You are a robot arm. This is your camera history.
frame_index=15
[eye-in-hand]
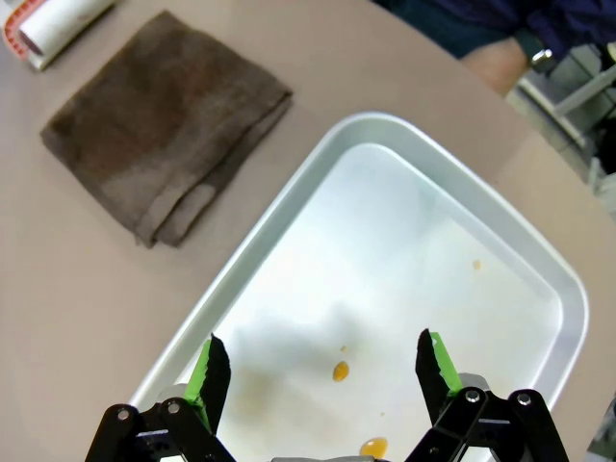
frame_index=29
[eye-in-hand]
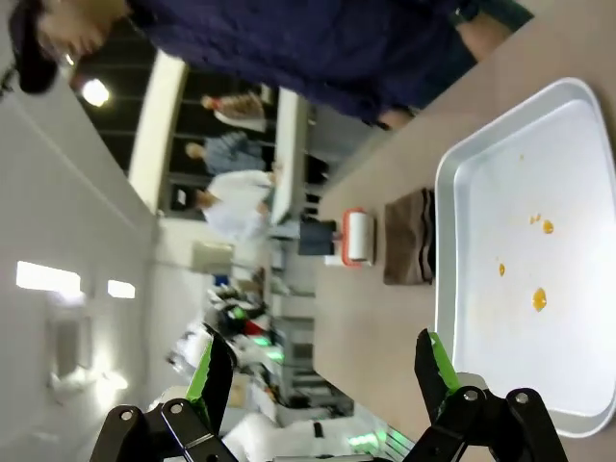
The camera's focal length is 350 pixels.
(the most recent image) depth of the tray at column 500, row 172 I'd say 404 millimeters.
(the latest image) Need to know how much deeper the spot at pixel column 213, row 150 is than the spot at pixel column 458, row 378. My estimate is 3599 millimeters.
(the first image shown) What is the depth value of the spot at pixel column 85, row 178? About 232 millimeters.
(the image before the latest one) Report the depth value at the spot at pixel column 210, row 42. Looks like 262 millimeters.
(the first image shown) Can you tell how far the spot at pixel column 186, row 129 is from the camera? Somewhere near 244 millimeters.
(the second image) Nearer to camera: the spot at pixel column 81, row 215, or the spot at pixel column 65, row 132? The spot at pixel column 65, row 132 is in front.
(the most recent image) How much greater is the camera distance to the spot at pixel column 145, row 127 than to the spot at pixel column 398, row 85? The spot at pixel column 145, row 127 is farther by 4191 millimeters.
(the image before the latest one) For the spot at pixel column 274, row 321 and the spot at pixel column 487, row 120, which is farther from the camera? The spot at pixel column 487, row 120 is farther.
